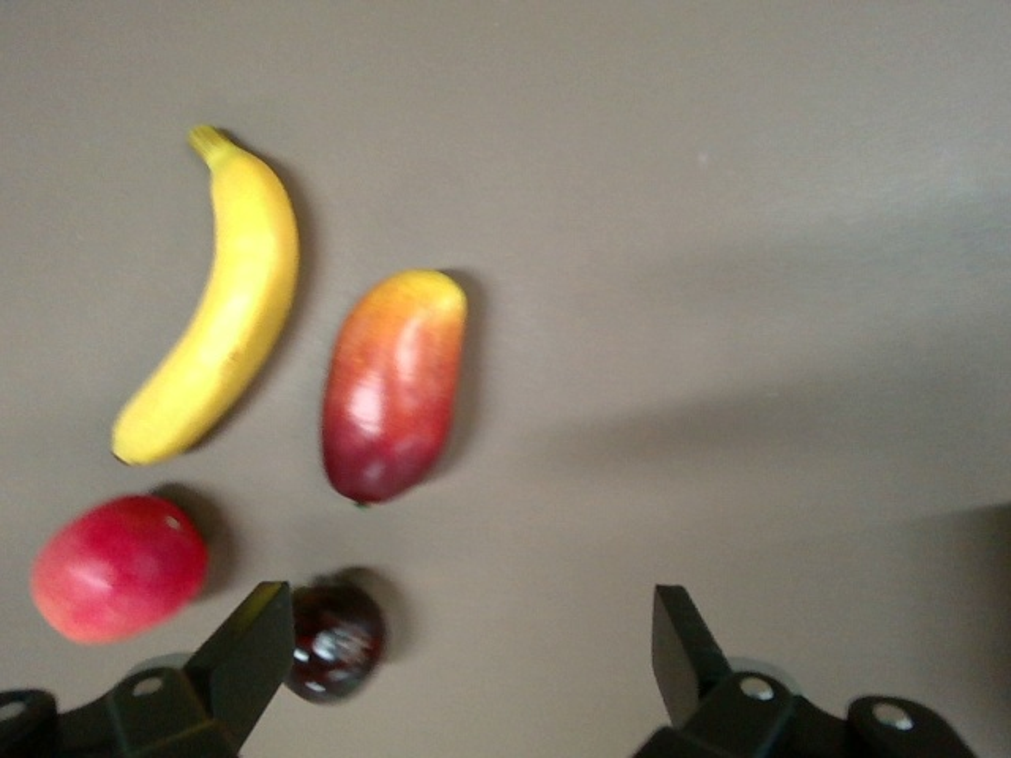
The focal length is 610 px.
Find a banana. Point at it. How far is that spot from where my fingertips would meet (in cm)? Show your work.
Where the fingertips would meet: pixel (472, 617), depth ≈ 16.4 cm
Banana: pixel (226, 343), depth ≈ 31.0 cm
Ahead = object depth − fingertip depth = 31.0 − 16.4 = 14.6 cm
Right of the fingertips ≈ -13.4 cm
Down from the fingertips ≈ -8.4 cm
Distance = √(ahead² + right² + down²) = √(14.6² + (-13.4)² + (-8.4)²) = 21.5 cm
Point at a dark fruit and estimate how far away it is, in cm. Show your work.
Location: (338, 622)
Edges: (332, 701), (341, 582)
Size in pixels = √((341 − 332)² + (701 − 582)²) = 119 px
Actual size ≈ 5.9 cm
Depth = focal length × actual size ÷ size in pixels = 610 × 5.9 ÷ 119 = 30.2 cm
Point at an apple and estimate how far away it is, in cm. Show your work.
Location: (120, 569)
Edges: (88, 510), (147, 629)
Size in pixels = √((147 − 88)² + (629 − 510)²) = 133 px
Actual size ≈ 7.0 cm
Depth = focal length × actual size ÷ size in pixels = 610 × 7.0 ÷ 133 = 32.1 cm
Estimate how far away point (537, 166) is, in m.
0.314
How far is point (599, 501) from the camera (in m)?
0.331
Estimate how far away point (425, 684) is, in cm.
35.9
